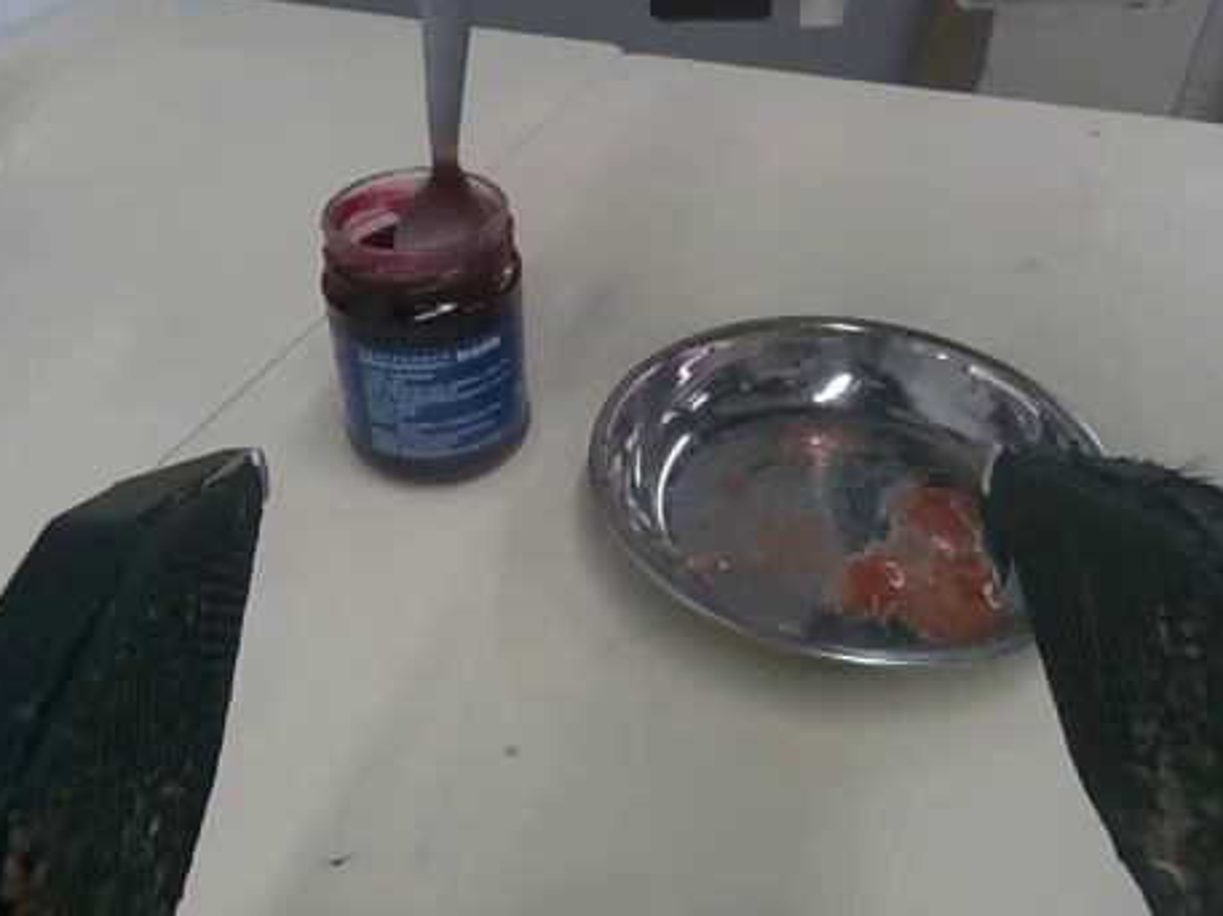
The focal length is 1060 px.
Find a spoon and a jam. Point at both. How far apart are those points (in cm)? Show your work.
Spoon: pixel (445, 212), depth ≈ 29.2 cm
Jam: pixel (426, 325), depth ≈ 27.9 cm
Gap in the image plane ≈ 3.2 cm
Depth gap = 29.2 − 27.9 = 1.3 cm
Straight-line distance = √(gap in the image plane² + depth gap²) = √(3.2² + 1.3²) = 3.5 cm
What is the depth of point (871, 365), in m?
0.326
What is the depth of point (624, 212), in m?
0.448
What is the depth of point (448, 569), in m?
0.288
